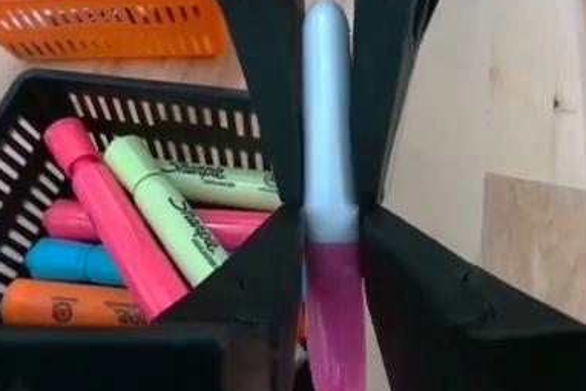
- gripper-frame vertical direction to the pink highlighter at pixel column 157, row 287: down
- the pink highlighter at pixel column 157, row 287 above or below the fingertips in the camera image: below
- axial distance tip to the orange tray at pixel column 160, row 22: 6.5 inches
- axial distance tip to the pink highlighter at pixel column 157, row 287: 1.9 inches
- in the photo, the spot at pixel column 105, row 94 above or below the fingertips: above
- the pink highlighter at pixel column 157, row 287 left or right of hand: left
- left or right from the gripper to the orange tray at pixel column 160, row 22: left
